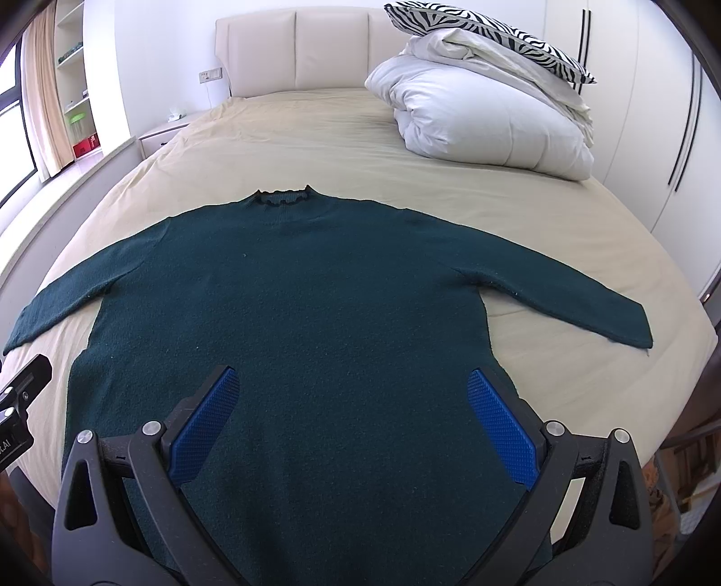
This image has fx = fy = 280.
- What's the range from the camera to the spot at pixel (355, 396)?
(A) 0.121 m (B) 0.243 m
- (B) 0.243 m
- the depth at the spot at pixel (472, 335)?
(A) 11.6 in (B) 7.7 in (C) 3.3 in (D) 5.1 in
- (A) 11.6 in
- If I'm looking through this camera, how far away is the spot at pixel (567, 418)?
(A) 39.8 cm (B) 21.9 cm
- (B) 21.9 cm
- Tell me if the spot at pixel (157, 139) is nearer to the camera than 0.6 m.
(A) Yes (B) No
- (B) No
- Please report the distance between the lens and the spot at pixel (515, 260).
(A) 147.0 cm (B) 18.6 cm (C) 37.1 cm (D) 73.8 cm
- (C) 37.1 cm
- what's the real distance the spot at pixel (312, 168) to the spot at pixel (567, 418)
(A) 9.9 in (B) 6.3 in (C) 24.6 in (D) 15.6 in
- (C) 24.6 in
